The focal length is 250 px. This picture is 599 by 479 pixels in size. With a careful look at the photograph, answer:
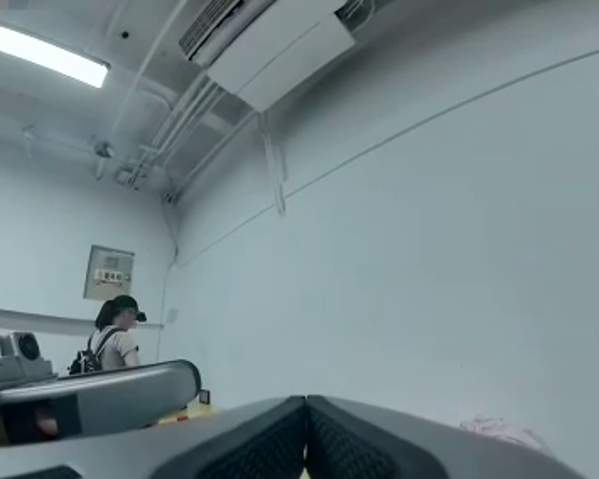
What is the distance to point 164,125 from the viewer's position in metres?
2.19

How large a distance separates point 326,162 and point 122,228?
245.5cm

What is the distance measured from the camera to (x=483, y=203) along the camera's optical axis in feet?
3.08

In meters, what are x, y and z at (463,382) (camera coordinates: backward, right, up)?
(-0.799, 0.642, -0.545)

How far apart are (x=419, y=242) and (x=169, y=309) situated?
8.883 feet

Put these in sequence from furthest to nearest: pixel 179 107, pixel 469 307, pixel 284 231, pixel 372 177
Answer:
pixel 179 107, pixel 284 231, pixel 372 177, pixel 469 307

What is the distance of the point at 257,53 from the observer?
1.51m

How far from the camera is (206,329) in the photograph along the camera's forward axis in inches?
83.10

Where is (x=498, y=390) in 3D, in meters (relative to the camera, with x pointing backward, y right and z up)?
(-0.701, 0.744, -0.545)

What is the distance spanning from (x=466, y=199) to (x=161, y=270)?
3.04 meters

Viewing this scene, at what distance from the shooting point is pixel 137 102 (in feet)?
6.69

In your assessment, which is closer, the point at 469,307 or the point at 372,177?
the point at 469,307

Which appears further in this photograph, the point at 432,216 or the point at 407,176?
the point at 407,176

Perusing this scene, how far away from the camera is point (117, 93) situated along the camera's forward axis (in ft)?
6.43

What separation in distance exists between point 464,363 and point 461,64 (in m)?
1.51

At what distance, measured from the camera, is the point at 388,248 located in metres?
1.19

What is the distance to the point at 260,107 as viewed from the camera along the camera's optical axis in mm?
1909

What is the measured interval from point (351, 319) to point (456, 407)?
61.9 centimetres

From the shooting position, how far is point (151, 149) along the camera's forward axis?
7.815 feet

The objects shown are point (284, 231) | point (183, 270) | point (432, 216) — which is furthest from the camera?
point (183, 270)

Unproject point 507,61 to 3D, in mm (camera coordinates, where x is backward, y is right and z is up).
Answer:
(-965, 1053, 947)

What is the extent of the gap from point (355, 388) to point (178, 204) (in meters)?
3.08

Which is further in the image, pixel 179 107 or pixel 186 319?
pixel 186 319
